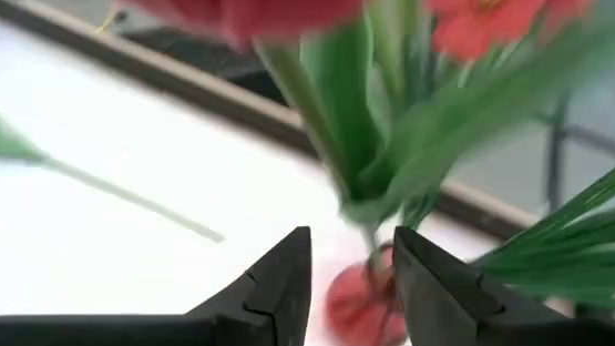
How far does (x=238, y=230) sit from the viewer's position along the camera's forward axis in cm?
32.7

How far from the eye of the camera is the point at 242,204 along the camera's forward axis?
342mm

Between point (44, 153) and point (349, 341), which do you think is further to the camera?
point (44, 153)

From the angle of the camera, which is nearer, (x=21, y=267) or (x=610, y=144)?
(x=21, y=267)

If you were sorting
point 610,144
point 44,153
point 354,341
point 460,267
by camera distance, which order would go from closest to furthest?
point 460,267
point 354,341
point 44,153
point 610,144

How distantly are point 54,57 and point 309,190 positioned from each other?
349 millimetres

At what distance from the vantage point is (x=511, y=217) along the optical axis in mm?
343

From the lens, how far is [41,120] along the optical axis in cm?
38.2

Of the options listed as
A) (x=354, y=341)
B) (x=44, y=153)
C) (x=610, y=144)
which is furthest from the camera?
(x=610, y=144)

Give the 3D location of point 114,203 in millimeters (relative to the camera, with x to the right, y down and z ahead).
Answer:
(-176, 28, 333)

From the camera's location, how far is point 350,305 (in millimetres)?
266

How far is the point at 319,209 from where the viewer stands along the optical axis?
13.65 inches

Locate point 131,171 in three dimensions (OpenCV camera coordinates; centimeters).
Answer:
(-17.1, -0.1, 35.4)

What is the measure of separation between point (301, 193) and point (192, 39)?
0.679m

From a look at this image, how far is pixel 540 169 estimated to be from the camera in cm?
153.5

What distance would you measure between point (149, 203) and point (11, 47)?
0.291m

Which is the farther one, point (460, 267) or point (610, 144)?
point (610, 144)

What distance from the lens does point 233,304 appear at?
6.1 cm

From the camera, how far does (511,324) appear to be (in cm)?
5.4

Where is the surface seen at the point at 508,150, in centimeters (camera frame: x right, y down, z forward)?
(90.3, -10.2, 158.1)

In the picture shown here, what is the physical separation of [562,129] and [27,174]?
2040mm

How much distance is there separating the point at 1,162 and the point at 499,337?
0.436m

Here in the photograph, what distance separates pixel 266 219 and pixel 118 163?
15.8cm
